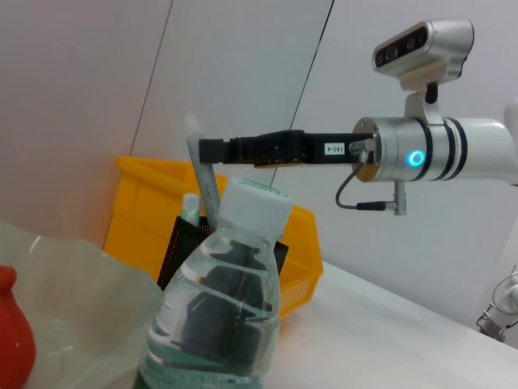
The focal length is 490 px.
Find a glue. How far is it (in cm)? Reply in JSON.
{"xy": [190, 207], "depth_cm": 40.5}
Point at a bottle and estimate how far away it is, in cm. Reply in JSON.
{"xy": [227, 301], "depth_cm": 21.3}
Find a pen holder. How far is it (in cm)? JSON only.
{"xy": [182, 244], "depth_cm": 40.2}
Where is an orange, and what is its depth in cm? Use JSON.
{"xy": [12, 335], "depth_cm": 28.3}
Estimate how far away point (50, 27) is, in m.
0.422
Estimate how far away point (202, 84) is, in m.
0.638
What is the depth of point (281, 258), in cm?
41.7
